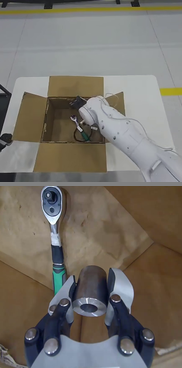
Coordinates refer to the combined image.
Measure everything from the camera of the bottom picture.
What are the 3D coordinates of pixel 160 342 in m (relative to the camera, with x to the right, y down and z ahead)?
(0.072, 0.068, 0.101)

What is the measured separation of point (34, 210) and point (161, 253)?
21.7 centimetres

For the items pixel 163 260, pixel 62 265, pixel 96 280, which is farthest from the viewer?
pixel 62 265

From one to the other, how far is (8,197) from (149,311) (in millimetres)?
268

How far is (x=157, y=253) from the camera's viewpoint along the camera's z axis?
0.527 feet

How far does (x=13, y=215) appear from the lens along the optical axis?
0.16 meters

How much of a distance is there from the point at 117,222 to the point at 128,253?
0.06 meters

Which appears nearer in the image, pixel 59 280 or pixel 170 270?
pixel 170 270

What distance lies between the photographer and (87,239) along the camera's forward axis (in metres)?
0.18

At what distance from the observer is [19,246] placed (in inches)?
7.52

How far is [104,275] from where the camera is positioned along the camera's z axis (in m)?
0.12

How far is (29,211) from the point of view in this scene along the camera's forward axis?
0.518 ft

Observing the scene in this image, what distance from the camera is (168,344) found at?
0.313 feet

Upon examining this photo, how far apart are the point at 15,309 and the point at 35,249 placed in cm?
10.9

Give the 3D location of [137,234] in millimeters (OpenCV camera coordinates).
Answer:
(82, -75, 173)

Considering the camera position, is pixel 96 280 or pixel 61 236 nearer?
pixel 96 280

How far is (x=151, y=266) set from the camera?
16.0 centimetres
